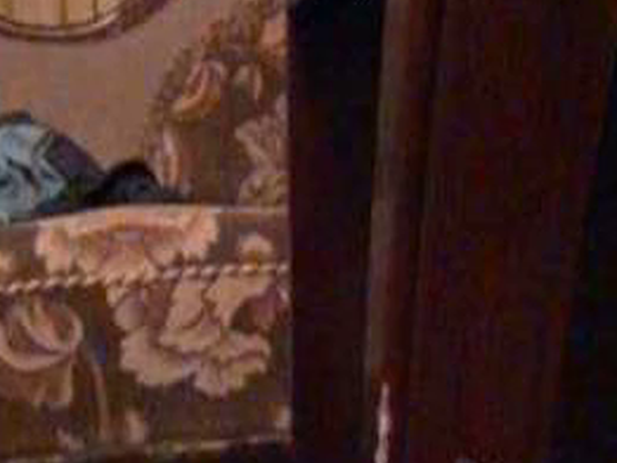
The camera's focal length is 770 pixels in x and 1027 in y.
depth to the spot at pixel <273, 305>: 95.5 cm
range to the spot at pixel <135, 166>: 156.6 cm
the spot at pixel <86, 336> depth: 92.4 cm
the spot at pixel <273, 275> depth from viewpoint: 96.4 cm
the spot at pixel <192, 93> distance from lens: 156.3 cm
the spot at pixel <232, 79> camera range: 156.9 cm
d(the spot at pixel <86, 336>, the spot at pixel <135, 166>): 67.6 cm
